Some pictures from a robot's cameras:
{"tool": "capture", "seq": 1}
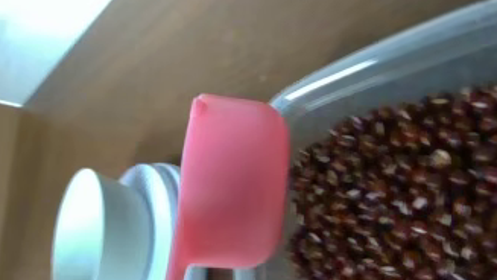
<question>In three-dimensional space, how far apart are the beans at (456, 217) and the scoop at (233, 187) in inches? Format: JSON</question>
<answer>{"answer_in": 4.1}</answer>
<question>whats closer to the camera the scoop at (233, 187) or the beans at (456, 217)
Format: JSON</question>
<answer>{"answer": "scoop"}</answer>
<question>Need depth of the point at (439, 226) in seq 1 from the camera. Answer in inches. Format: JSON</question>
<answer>{"answer_in": 7.3}</answer>
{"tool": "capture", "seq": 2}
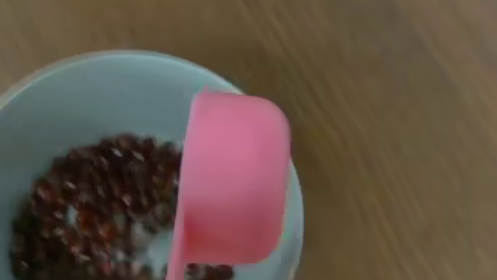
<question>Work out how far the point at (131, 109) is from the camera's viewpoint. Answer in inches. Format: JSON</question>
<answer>{"answer_in": 8.1}</answer>
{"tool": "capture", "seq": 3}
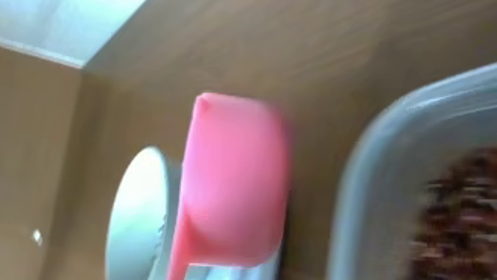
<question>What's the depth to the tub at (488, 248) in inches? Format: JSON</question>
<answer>{"answer_in": 6.8}</answer>
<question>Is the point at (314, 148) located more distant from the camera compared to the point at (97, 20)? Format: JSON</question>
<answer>{"answer": false}</answer>
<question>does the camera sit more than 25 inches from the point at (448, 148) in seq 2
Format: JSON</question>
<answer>{"answer": false}</answer>
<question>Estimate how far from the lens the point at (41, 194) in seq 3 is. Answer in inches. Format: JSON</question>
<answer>{"answer_in": 42.3}</answer>
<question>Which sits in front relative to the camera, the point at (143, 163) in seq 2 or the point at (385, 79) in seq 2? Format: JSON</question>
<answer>{"answer": "point at (143, 163) in seq 2"}</answer>
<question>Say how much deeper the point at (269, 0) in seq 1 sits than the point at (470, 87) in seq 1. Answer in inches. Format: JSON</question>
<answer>{"answer_in": 7.8}</answer>
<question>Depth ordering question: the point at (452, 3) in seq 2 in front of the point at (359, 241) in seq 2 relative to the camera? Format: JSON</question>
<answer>{"answer": false}</answer>
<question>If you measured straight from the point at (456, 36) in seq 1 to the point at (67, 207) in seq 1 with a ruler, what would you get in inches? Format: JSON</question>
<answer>{"answer_in": 13.9}</answer>
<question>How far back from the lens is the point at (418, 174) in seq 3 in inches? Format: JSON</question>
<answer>{"answer_in": 7.6}</answer>
